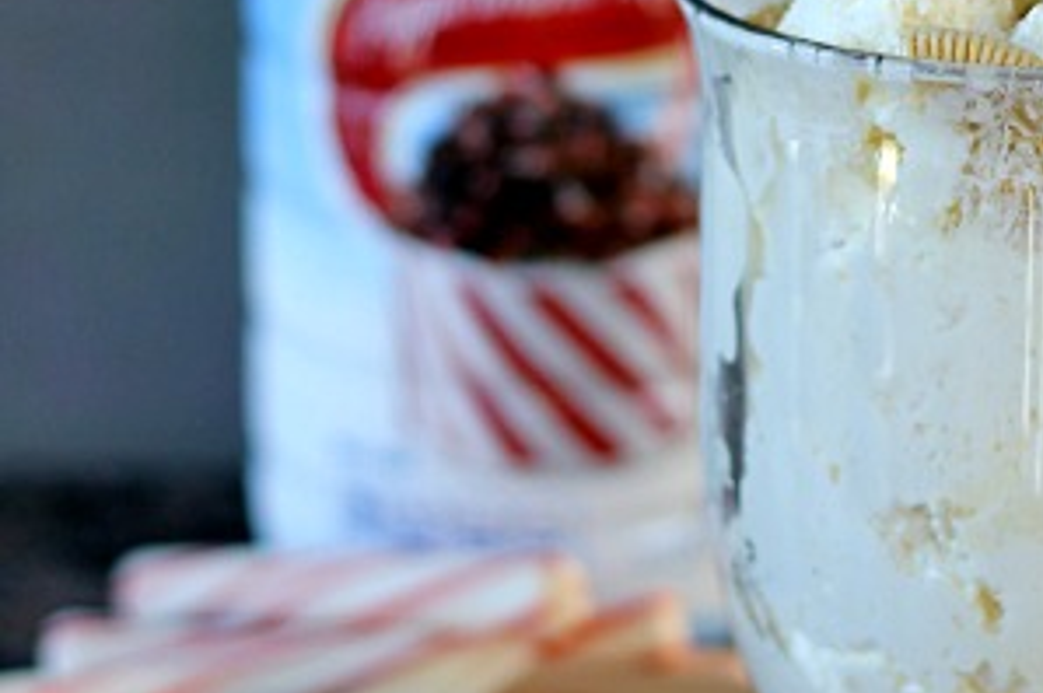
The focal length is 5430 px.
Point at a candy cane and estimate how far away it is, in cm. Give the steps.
Position in the image: (351, 586)
Edge pixels: (110, 582), (586, 589)
Size in pixels = sqrt((586 - 110)^2 + (589 - 582)^2) = 476 px
Real size ≈ 7.2 cm
Distance = focal length * real size / size in pixels = 5430 * 7.2 / 476 = 82.1 cm
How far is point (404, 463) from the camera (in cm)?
85.7
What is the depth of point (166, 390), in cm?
93.5
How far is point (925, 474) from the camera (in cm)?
66.8
